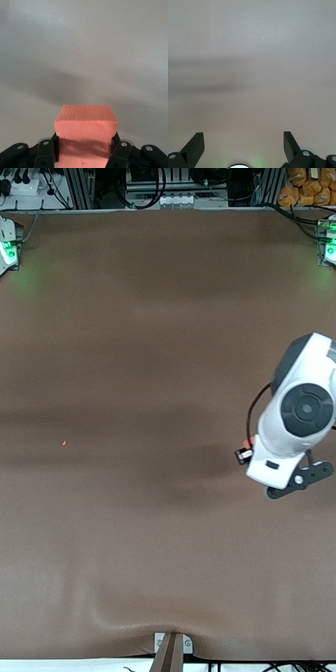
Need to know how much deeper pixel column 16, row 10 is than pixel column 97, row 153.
6 inches

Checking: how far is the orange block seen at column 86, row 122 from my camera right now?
5 inches

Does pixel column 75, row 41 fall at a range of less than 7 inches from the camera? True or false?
False

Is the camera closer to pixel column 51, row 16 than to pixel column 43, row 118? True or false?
True

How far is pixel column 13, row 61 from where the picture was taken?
12 inches

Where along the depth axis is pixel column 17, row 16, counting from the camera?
11 inches

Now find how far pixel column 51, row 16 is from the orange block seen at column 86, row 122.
9 inches

